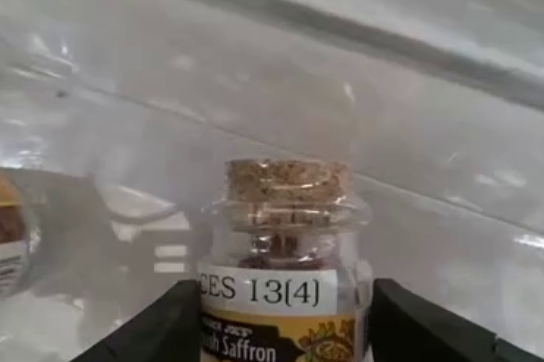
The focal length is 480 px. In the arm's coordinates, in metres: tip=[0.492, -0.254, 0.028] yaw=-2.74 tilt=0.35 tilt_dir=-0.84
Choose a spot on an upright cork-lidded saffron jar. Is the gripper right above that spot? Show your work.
Upright cork-lidded saffron jar: at (279, 326)
Where the gripper would land: (290, 299)
Offset right in the picture ~ -0.002 m
Offset up in the picture ~ -0.002 m
Picture right, in the arm's axes = (cos(yaw), sin(yaw)) = (cos(-2.74), sin(-2.74)) = (-0.920, -0.391)
Picture up, in the arm's axes = (-sin(yaw), cos(yaw)) = (0.391, -0.920)
Move = offset right * picture right + offset up * picture up = -0.002 * (-0.920, -0.391) + (-0.002) * (0.391, -0.920) = (0.001, 0.003) m
Target = tip + move = (0.492, -0.254) + (0.001, 0.003) = (0.493, -0.251) m
Distance to move = sqrt(0.001**2 + 0.003**2) = 0.003 m
Lined up (within 0.02 m)? 0.003 < 0.02, so yes
